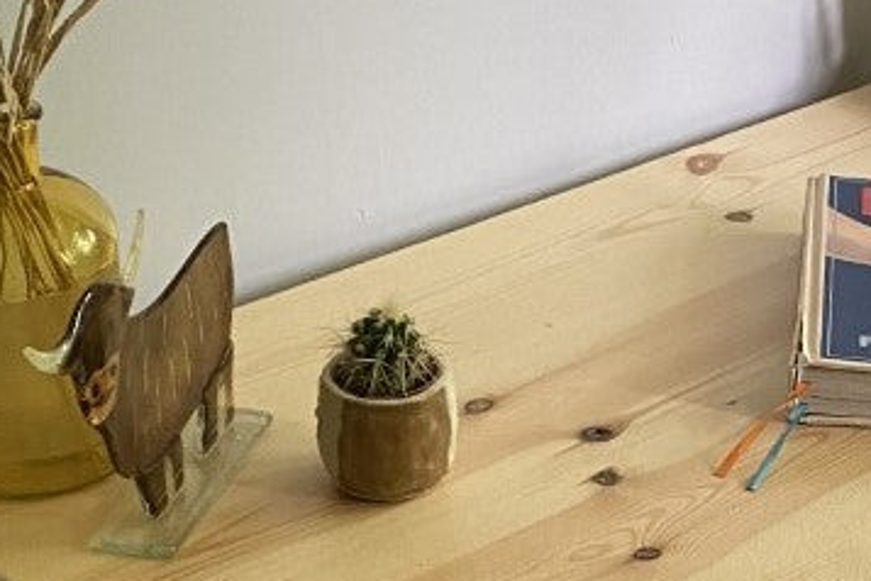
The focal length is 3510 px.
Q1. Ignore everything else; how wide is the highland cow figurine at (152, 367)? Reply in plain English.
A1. Maybe 0.14 metres.

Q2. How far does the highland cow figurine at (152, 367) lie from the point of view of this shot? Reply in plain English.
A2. Roughly 1.75 metres.

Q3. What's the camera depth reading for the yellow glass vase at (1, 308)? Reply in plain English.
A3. Somewhere near 1.78 metres.

